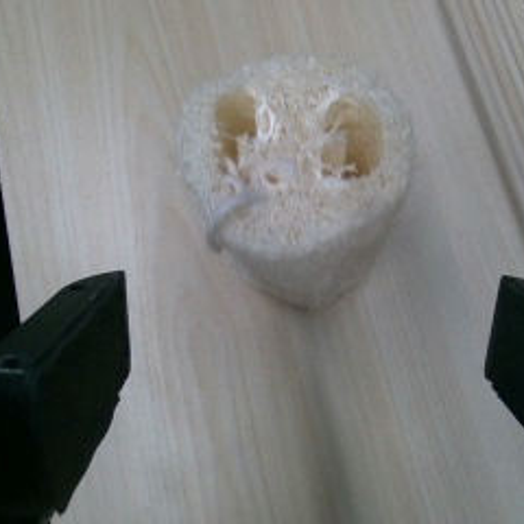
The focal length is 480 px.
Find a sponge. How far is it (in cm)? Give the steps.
Pixel: (295, 177)
Edges: (184, 114), (389, 221)
Apparent size = √((389 − 184)² + (221 − 114)²) = 231 px
Physical size ≈ 5.7 cm
Depth = focal length × physical size ÷ apparent size = 480 × 5.7 ÷ 231 = 11.8 cm
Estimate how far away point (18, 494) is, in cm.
6.6
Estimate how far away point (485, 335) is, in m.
0.184
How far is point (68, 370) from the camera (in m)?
0.072
